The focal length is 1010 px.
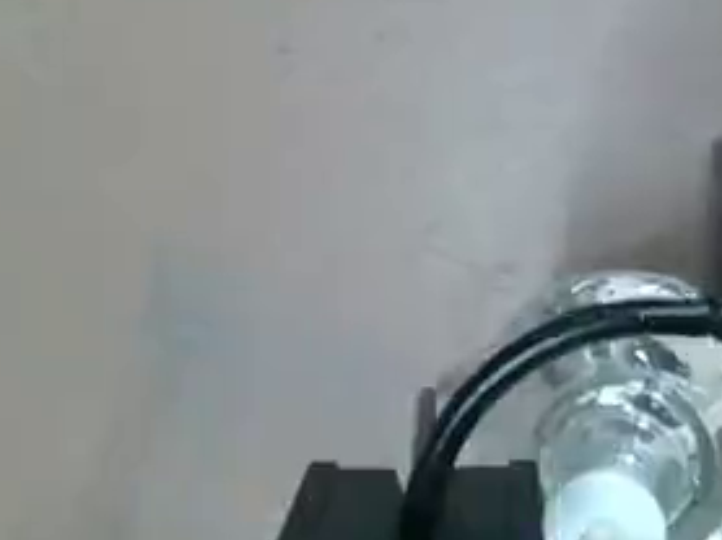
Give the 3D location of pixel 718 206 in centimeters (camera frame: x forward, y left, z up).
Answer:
(25.5, -9.4, 1.7)

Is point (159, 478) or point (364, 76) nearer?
point (364, 76)

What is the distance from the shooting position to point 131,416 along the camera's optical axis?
325 mm

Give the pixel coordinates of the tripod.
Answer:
(686, 478)

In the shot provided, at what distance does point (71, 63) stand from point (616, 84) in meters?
0.16

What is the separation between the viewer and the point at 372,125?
0.28m

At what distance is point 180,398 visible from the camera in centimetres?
31.8

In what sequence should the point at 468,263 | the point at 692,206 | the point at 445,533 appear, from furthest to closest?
1. the point at 468,263
2. the point at 692,206
3. the point at 445,533

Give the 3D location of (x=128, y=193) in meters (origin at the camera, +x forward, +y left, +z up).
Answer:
(0.312, 0.069, 0.024)

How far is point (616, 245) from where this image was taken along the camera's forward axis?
0.872ft

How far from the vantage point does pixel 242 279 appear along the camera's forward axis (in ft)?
1.00

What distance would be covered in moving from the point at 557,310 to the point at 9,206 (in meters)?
0.17

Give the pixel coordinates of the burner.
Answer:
[647,447]

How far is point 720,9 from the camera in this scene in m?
0.25

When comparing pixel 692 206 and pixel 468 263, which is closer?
pixel 692 206

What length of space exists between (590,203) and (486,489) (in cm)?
14.6

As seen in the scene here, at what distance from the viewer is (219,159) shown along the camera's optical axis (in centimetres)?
30.0

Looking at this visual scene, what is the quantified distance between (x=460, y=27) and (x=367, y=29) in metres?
0.03

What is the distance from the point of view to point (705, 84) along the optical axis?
9.87 inches
